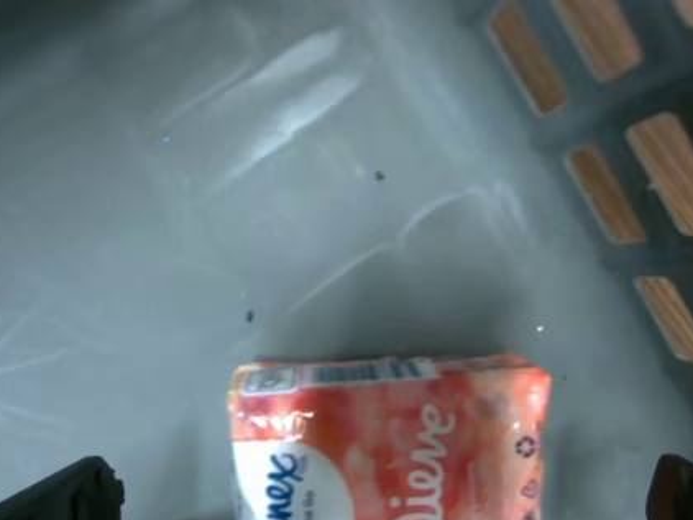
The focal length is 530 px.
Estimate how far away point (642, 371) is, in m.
0.150
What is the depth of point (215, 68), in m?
0.134
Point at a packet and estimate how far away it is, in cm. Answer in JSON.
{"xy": [388, 450], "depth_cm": 11.6}
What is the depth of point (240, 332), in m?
0.141
